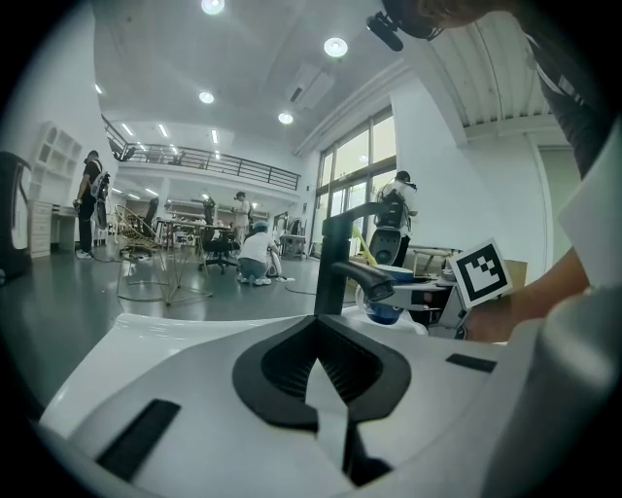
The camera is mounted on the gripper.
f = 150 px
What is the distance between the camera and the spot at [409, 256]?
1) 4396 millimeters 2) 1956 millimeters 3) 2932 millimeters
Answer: 2)
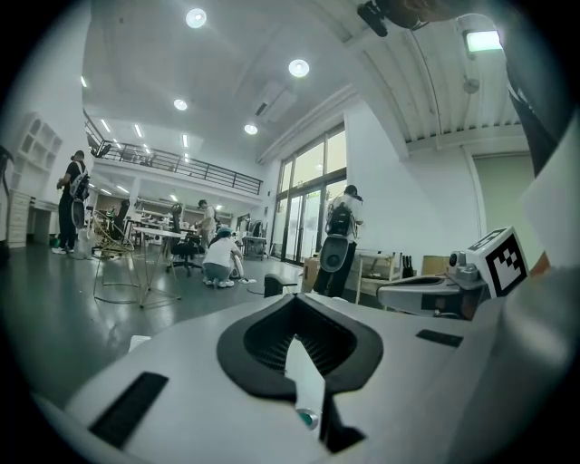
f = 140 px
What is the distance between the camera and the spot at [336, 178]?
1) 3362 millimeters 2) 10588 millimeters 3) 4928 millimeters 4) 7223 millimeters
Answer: 1)
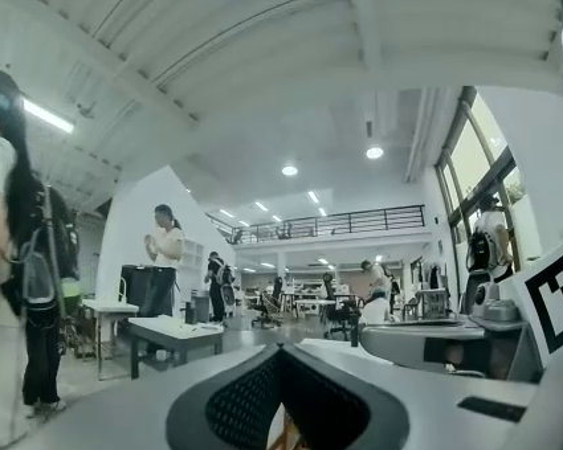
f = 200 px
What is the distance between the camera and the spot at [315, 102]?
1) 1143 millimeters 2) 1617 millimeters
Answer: 2)
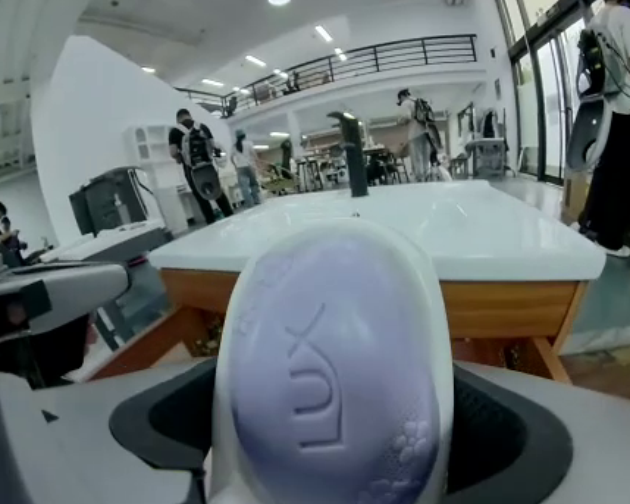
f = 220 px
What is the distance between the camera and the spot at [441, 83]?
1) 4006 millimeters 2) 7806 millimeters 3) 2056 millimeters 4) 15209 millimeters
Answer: 1)
